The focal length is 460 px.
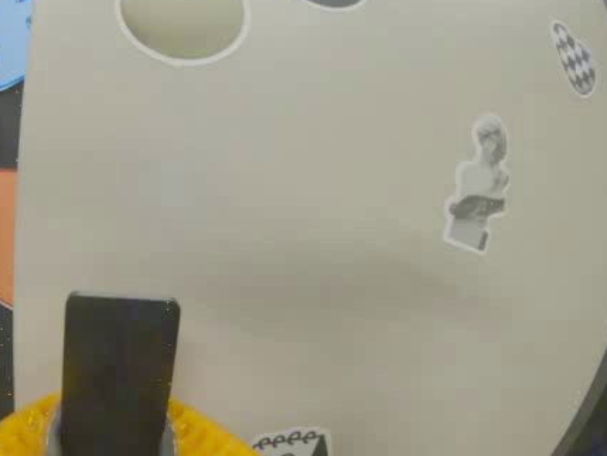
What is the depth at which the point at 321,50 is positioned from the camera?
0.628 ft

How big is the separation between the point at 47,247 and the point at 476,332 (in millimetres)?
213

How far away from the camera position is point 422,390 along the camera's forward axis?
0.734 feet

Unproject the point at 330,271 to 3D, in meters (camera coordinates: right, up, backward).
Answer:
(0.012, -0.021, -0.199)

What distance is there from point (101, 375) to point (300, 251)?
0.327ft

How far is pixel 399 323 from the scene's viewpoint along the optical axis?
214 millimetres

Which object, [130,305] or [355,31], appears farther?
[355,31]

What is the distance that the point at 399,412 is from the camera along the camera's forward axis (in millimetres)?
221

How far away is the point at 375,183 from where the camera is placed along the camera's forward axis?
0.20m

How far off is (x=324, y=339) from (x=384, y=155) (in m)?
0.09

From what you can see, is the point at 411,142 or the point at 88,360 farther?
the point at 411,142

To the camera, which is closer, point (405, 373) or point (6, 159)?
point (405, 373)

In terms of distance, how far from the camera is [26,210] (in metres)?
0.15

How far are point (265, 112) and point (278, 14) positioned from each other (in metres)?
0.05

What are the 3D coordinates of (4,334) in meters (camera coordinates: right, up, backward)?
(-0.625, -0.275, -0.823)

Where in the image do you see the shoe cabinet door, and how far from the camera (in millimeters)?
[320, 176], 195 millimeters

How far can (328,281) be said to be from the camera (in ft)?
0.65

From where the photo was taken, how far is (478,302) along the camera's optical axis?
0.751 feet
